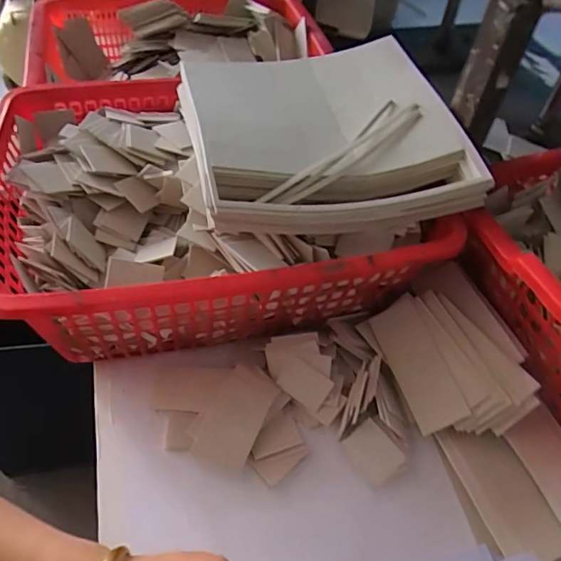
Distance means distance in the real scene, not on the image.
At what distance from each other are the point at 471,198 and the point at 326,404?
25.9 centimetres

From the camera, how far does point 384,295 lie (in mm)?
552

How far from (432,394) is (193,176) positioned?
0.330m

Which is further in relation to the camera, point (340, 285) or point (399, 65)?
point (399, 65)

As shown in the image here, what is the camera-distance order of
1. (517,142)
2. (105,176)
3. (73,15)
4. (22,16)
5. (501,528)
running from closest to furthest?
(501,528), (105,176), (517,142), (73,15), (22,16)

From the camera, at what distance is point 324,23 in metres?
0.927

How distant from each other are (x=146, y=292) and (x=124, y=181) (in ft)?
0.621

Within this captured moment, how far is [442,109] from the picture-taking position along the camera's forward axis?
0.516 metres

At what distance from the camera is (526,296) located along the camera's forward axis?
48.9cm

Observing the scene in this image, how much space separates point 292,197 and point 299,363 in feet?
0.582

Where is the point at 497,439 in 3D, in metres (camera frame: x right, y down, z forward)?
(0.217, 0.159, 0.480)

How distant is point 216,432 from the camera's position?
48.9cm

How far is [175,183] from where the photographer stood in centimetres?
52.0

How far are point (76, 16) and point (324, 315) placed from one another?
71.8 centimetres

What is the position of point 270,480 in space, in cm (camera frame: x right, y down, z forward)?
(-0.9, 19.7, 47.5)

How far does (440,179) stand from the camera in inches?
20.28

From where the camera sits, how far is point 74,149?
1.779 ft

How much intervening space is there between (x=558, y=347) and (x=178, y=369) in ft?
1.280

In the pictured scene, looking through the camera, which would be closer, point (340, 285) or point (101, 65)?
point (340, 285)

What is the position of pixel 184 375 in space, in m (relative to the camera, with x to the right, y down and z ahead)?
(-0.107, 0.105, 0.532)

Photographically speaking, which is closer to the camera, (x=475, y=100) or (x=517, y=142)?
(x=475, y=100)

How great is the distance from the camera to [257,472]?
0.476m

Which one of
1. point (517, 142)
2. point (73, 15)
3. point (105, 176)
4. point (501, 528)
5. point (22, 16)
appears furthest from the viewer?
point (22, 16)
